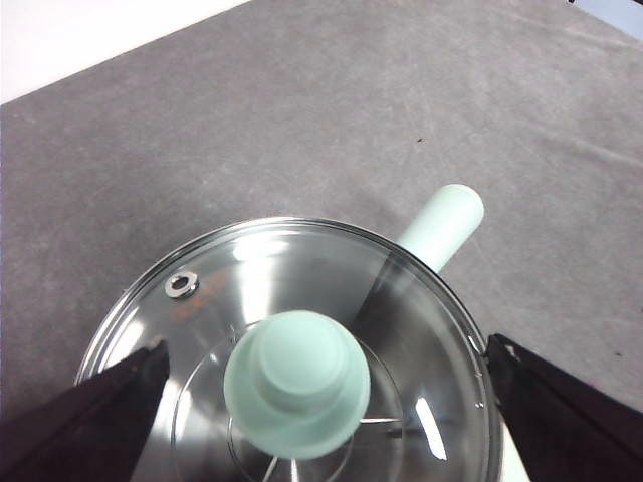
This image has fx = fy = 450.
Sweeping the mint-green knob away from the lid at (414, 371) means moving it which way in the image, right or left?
Left

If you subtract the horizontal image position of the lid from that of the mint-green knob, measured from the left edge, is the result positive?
No

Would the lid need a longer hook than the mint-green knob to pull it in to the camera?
Yes

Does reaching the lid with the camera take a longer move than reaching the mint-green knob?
Yes

